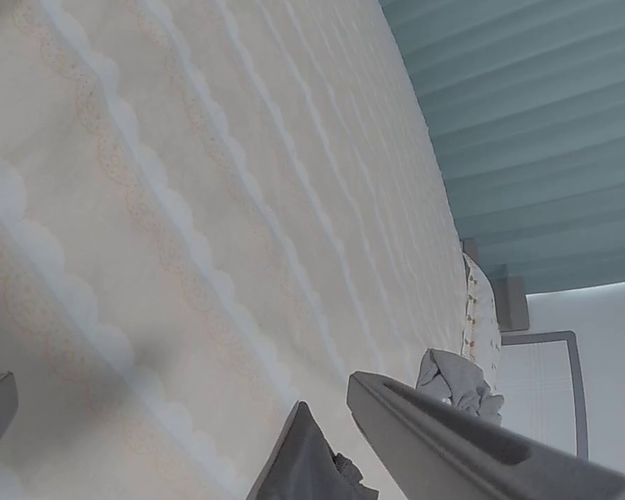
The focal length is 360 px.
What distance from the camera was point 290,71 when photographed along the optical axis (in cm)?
34.0

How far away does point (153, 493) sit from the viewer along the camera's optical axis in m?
0.155

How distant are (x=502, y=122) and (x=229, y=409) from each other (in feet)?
5.379

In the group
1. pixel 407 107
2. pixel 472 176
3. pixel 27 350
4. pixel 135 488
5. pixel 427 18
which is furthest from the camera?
pixel 472 176

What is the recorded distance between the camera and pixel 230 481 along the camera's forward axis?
0.683 ft

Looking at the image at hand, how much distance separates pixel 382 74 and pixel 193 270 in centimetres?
70.9

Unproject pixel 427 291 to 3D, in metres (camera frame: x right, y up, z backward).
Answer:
(0.241, -0.087, -0.781)

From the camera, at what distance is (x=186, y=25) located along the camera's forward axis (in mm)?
210

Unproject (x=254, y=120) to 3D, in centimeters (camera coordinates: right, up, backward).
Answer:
(-4.2, 10.0, -26.9)

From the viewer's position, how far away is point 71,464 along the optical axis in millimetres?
119

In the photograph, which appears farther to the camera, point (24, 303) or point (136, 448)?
point (136, 448)

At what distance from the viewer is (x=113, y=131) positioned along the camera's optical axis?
15.3 cm

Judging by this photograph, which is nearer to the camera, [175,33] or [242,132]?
[175,33]

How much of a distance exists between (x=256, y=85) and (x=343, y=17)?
1.380 feet

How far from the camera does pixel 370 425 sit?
3.65 inches

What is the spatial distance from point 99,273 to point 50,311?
2.9 cm

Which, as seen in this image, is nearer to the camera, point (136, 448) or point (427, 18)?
point (136, 448)

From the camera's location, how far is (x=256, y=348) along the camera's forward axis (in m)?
0.241

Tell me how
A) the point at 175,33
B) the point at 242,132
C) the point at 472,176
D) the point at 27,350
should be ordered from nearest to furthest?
the point at 27,350 → the point at 175,33 → the point at 242,132 → the point at 472,176

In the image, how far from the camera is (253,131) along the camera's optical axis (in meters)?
0.266

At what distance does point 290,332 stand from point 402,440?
0.668ft

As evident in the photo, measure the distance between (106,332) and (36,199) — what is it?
6.7 centimetres

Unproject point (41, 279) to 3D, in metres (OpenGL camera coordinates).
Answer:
(-0.105, -0.015, -0.116)
